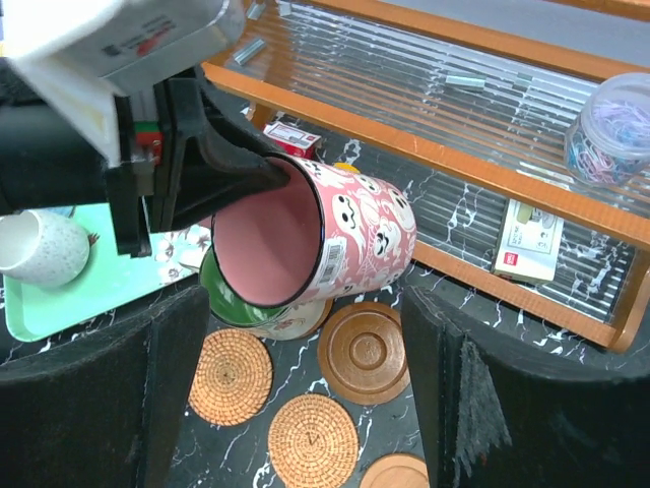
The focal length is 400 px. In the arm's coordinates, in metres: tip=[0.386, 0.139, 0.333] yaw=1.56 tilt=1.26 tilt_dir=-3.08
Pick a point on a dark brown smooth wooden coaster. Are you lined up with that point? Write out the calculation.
Dark brown smooth wooden coaster: pixel (362, 356)
Going straight down, the gripper lands at: (371, 363)
Error right in the picture ≈ -0.010 m
Error up in the picture ≈ 0.008 m
Picture right, in the arm's axes = (cos(yaw), sin(yaw)) = (cos(1.56), sin(1.56)) = (0.011, 1.000)
Picture up, in the arm's axes = (-sin(yaw), cos(yaw)) = (-1.000, 0.011)
Move = error right * picture right + error up * picture up = -0.010 * (0.011, 1.000) + 0.008 * (-1.000, 0.011) = (-0.008, -0.010) m
Target = tip + move = (0.386, 0.139) + (-0.008, -0.010) = (0.378, 0.129) m
Length of the move = sqrt((-0.008)^2 + (-0.010)^2) = 0.013 m
Lined up (within 0.02 m)? 0.013 < 0.02, so yes
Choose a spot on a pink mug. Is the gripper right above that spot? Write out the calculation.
Pink mug: pixel (332, 234)
Going straight down, the gripper lands at: (371, 363)
Error right in the picture ≈ 0.005 m (as if seen from straight overhead; perspective puts the point's pixel left of the landing spot)
Error up in the picture ≈ 0.040 m
Picture right, in the arm's axes = (cos(yaw), sin(yaw)) = (cos(1.56), sin(1.56)) = (0.011, 1.000)
Picture up, in the arm's axes = (-sin(yaw), cos(yaw)) = (-1.000, 0.011)
Move = error right * picture right + error up * picture up = 0.005 * (0.011, 1.000) + 0.040 * (-1.000, 0.011) = (-0.040, 0.005) m
Target = tip + move = (0.386, 0.139) + (-0.040, 0.005) = (0.346, 0.144) m
Length of the move = sqrt((-0.040)^2 + 0.005^2) = 0.040 m
Lined up (within 0.02 m)? 0.040 >= 0.02, so no
